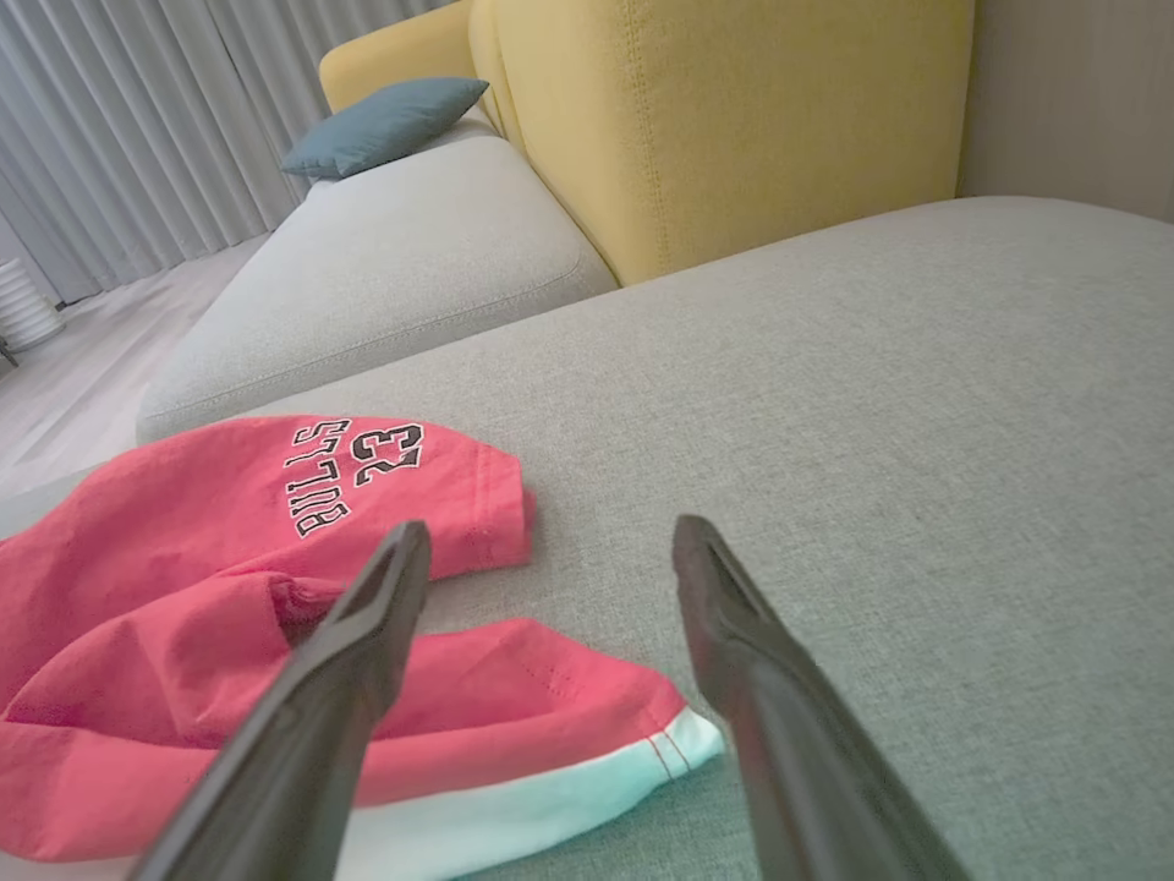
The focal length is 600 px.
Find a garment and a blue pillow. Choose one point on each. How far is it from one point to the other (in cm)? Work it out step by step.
Garment: pixel (66, 662), depth ≈ 19.3 cm
Blue pillow: pixel (376, 132), depth ≈ 147.5 cm
Gap in the image plane ≈ 97.2 cm
Depth gap = 147.5 - 19.3 = 128.2 cm
Straight-line distance = sqrt(gap in the image plane^2 + depth gap^2) = sqrt(97.2^2 + 128.2^2) = 160.9 cm
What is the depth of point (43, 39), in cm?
276.5
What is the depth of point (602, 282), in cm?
64.3
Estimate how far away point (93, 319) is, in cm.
289.3
